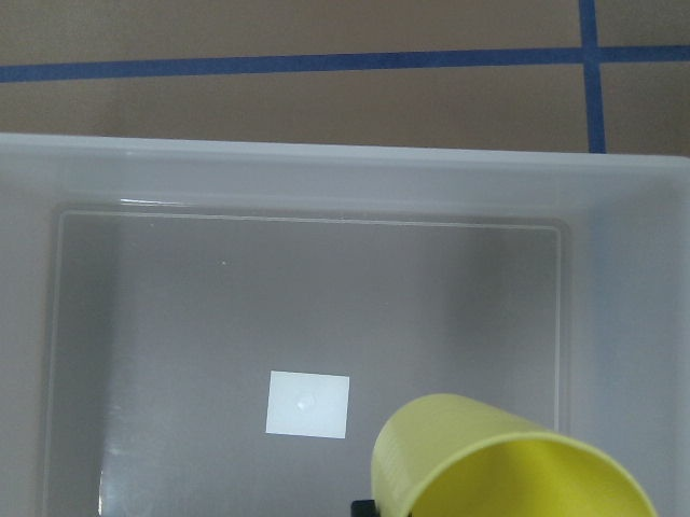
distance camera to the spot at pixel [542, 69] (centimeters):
29.7
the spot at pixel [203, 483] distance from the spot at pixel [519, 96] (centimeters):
28.9
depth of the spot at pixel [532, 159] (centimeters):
19.4
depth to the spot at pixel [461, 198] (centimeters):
28.5
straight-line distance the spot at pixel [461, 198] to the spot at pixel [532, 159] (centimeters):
9.1
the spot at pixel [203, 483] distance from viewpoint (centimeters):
28.4
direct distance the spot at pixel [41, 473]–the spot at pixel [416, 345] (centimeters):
22.6
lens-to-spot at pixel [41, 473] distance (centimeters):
28.3
